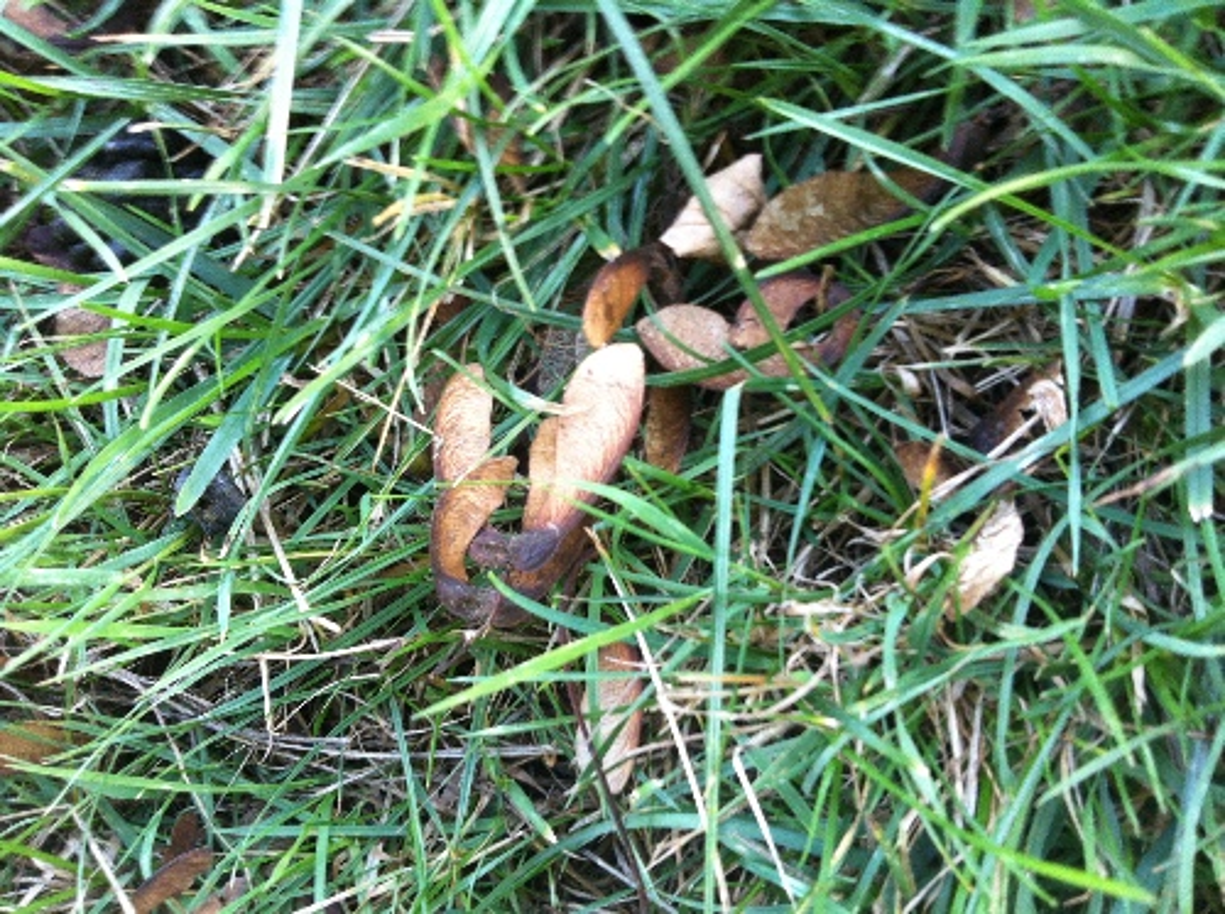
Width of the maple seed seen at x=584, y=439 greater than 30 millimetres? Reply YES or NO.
NO
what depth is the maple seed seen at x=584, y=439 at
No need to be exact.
Approx. 28 centimetres
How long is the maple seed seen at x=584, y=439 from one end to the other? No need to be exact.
Approx. 4 centimetres
